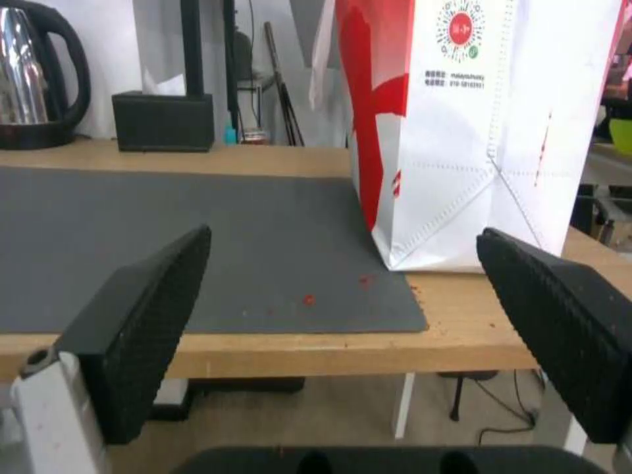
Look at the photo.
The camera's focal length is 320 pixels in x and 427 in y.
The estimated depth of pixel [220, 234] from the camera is 41.4 centimetres.
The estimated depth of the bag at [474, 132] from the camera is 31.1 centimetres.
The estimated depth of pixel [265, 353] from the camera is 25.6 centimetres.
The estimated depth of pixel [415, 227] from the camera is 34.1 centimetres.
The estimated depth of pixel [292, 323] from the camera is 28.1 centimetres.
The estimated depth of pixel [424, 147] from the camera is 31.9 centimetres.
